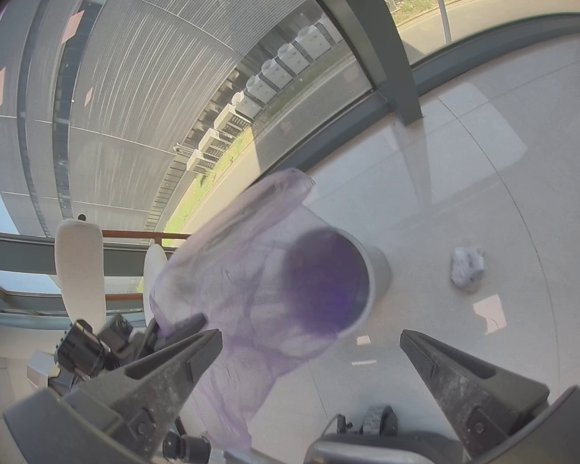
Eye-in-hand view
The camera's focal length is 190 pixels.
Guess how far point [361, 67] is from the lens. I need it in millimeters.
443 millimeters

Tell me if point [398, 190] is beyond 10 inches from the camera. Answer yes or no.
yes

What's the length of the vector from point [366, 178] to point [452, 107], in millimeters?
359 millimeters

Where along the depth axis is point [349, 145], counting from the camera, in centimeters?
61.3 centimeters

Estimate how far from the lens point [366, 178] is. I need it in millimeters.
562 millimeters

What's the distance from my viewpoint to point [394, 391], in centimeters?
41.2 centimeters

